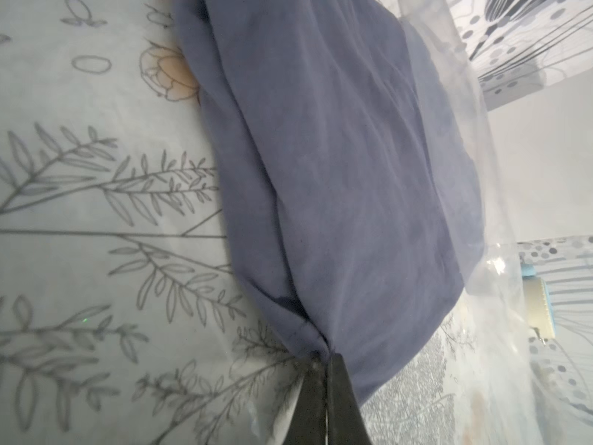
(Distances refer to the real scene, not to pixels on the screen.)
The direct distance between pixel (126, 392) and pixel (178, 323) works out to 0.7in.
In the real scene, pixel (482, 348) and pixel (151, 182) are separated by 13.8in, point to point.
From where the picture was taken, pixel (178, 323) is about 2.9in away.
Pixel (126, 392) sits 2.5in from the camera.
From the lens, pixel (159, 317) is about 2.8in away.
